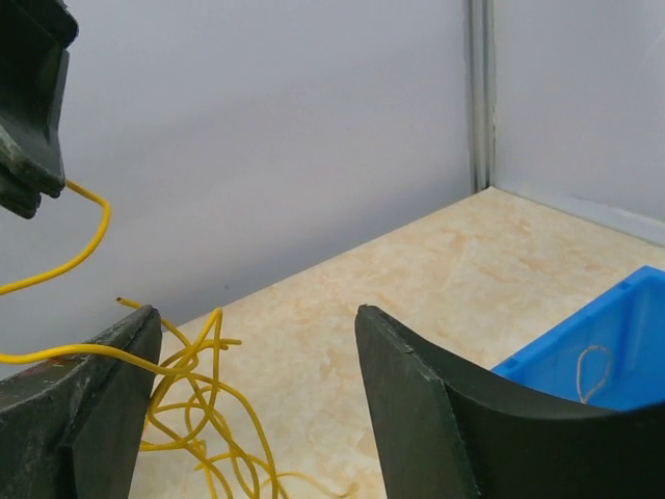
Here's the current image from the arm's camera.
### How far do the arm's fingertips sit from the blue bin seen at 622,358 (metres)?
0.429 metres.

